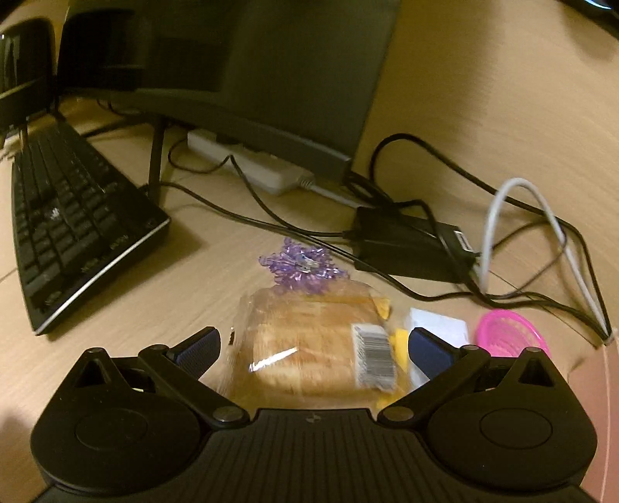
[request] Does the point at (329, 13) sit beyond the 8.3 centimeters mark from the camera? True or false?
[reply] True.
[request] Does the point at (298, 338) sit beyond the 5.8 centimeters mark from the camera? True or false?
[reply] True.
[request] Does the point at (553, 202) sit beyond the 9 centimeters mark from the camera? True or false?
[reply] True.
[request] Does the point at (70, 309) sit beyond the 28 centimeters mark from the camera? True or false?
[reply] False.
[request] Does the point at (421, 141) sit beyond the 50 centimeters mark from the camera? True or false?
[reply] False.
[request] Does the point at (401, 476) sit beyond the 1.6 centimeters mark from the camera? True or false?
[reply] True.
